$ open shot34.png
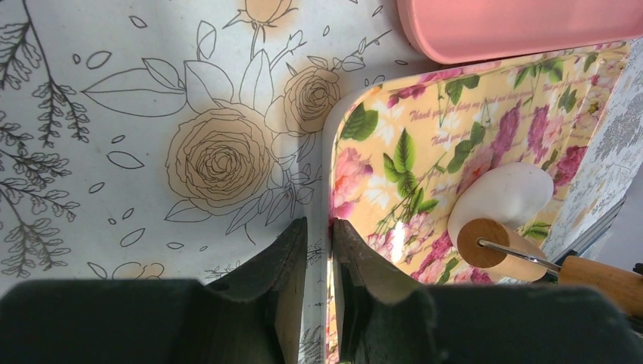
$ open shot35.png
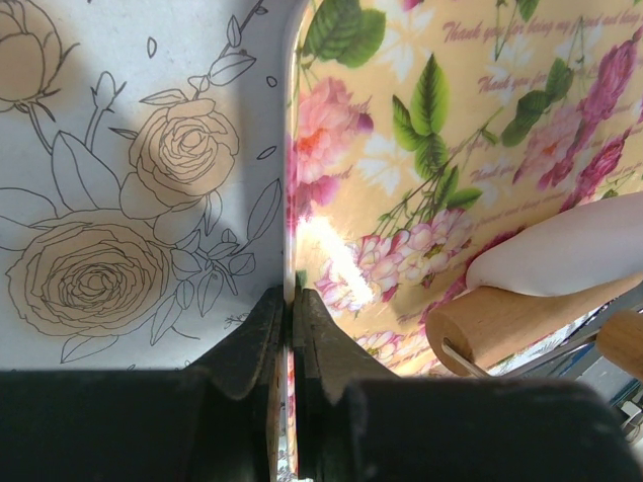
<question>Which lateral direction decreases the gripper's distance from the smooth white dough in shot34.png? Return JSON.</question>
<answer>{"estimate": "right"}</answer>
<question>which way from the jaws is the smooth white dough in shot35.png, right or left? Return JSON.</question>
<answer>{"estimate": "right"}</answer>
